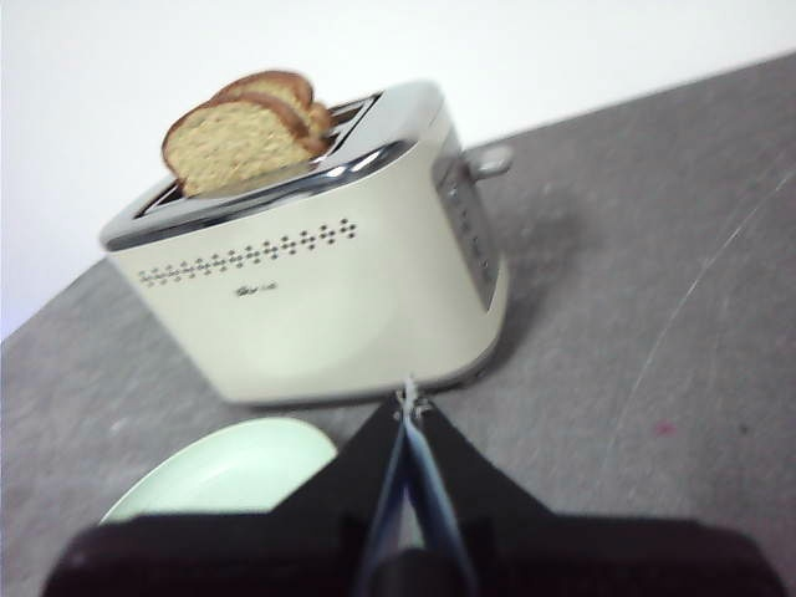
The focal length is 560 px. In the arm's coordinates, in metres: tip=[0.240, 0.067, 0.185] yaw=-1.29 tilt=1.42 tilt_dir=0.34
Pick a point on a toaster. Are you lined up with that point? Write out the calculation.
Toaster: pixel (338, 274)
Going straight down, the gripper lands: below the picture
Offset right in the picture ≈ -0.062 m
Offset up in the picture ≈ 0.196 m
Picture right, in the arm's axes = (cos(yaw), sin(yaw)) = (cos(-1.29), sin(-1.29)) = (0.277, -0.961)
Picture up, in the arm's axes = (-sin(yaw), cos(yaw)) = (0.961, 0.277)
Move = offset right × picture right + offset up × picture up = -0.062 × (0.277, -0.961) + 0.196 × (0.961, 0.277) = (0.171, 0.114) m
Goal = tip + move = (0.240, 0.067) + (0.171, 0.114) = (0.411, 0.181) m
Distance to move = √(0.171² + 0.114²) = 0.206 m
Lined up (within 0.02 m)? 0.206 ≥ 0.02, so no
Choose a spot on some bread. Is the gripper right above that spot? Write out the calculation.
Bread: pixel (230, 139)
Going straight down, the gripper lands: below the picture
Offset right in the picture ≈ -0.103 m
Offset up in the picture ≈ 0.245 m
Picture right, in the arm's axes = (cos(yaw), sin(yaw)) = (cos(-1.29), sin(-1.29)) = (0.277, -0.961)
Picture up, in the arm's axes = (-sin(yaw), cos(yaw)) = (0.961, 0.277)
Move = offset right × picture right + offset up × picture up = -0.103 × (0.277, -0.961) + 0.245 × (0.961, 0.277) = (0.207, 0.167) m
Goal = tip + move = (0.240, 0.067) + (0.207, 0.167) = (0.447, 0.234) m
Distance to move = √(0.207² + 0.167²) = 0.266 m
Lined up (within 0.02 m)? 0.266 ≥ 0.02, so no
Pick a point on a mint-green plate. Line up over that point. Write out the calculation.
Mint-green plate: pixel (246, 465)
Going straight down, the gripper lands: below the picture
Offset right in the picture ≈ -0.184 m
Offset up in the picture ≈ 0.186 m
Picture right, in the arm's axes = (cos(yaw), sin(yaw)) = (cos(-1.29), sin(-1.29)) = (0.277, -0.961)
Picture up, in the arm's axes = (-sin(yaw), cos(yaw)) = (0.961, 0.277)
Move = offset right × picture right + offset up × picture up = -0.184 × (0.277, -0.961) + 0.186 × (0.961, 0.277) = (0.128, 0.228) m
Goal = tip + move = (0.240, 0.067) + (0.128, 0.228) = (0.368, 0.295) m
Distance to move = √(0.128² + 0.228²) = 0.261 m
Already lined up (within 0.02 m)? 0.261 ≥ 0.02, so no
